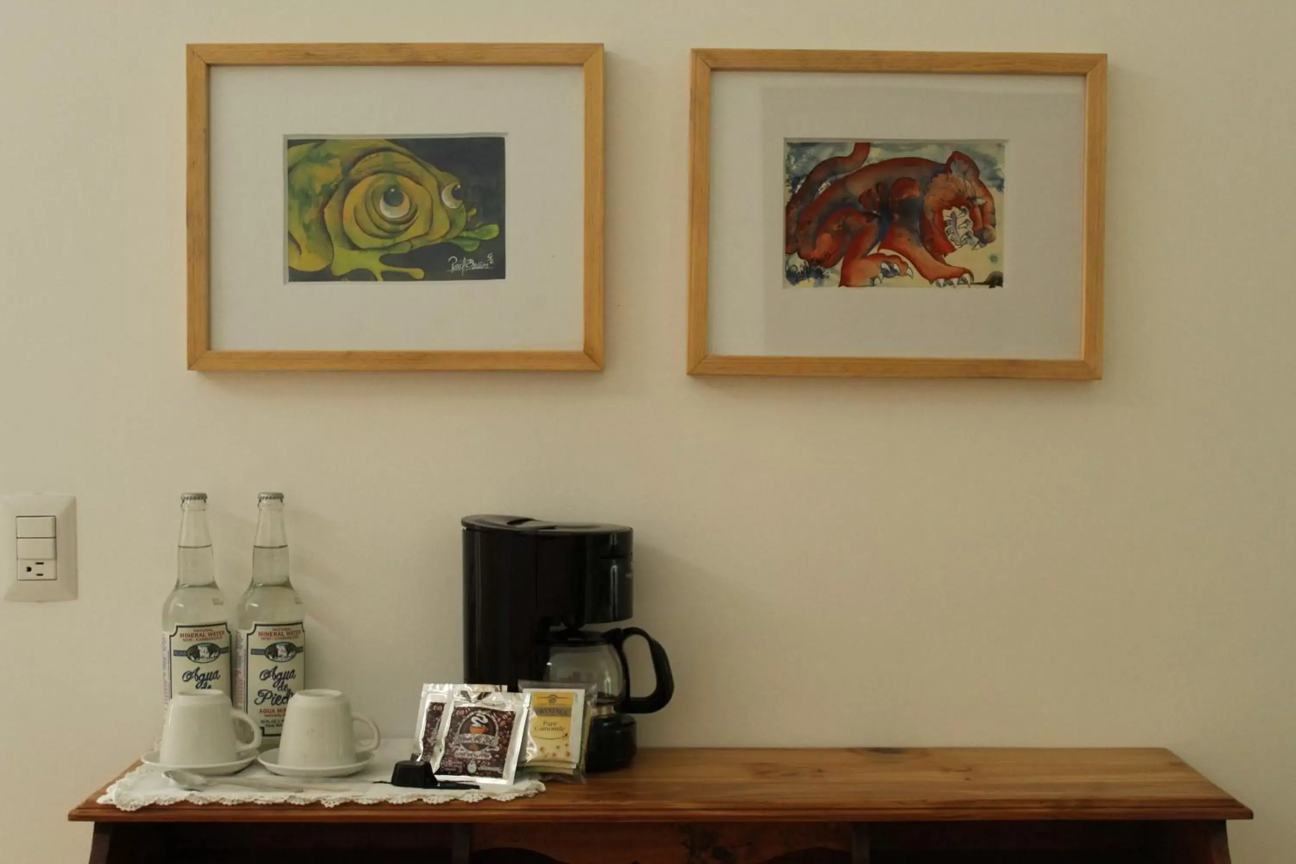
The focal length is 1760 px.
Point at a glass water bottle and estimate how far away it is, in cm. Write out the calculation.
Location: (268, 627)
Edge pixels: (266, 746), (271, 492)
Span in the image = √((271 − 266)² + (746 − 492)²) = 254 px
Physical span ≈ 24.9 cm
Distance from the camera = focal length × physical span ÷ span in the image = 1760 × 24.9 ÷ 254 = 172.5 cm
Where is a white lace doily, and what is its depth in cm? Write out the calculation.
Location: (316, 789)
Edge pixels: (106, 789), (542, 785)
Span in the image = √((542 − 106)² + (789 − 785)²) = 436 px
Physical span ≈ 39.5 cm
Distance from the camera = focal length × physical span ÷ span in the image = 1760 × 39.5 ÷ 436 = 159.4 cm
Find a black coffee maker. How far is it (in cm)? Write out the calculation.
Location: (556, 617)
Edge pixels: (486, 516), (634, 754)
Span in the image = √((634 − 486)² + (754 − 516)²) = 280 px
Physical span ≈ 26.9 cm
Distance from the camera = focal length × physical span ÷ span in the image = 1760 × 26.9 ÷ 280 = 169.1 cm
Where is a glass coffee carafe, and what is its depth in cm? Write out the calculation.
Location: (609, 687)
Edge pixels: (589, 630), (633, 757)
Span in the image = √((633 − 589)² + (757 − 630)²) = 134 px
Physical span ≈ 13.0 cm
Distance from the camera = focal length × physical span ÷ span in the image = 1760 × 13.0 ÷ 134 = 170.7 cm
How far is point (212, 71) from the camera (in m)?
1.773
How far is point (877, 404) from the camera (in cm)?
179.5
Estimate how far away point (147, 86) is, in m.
1.787
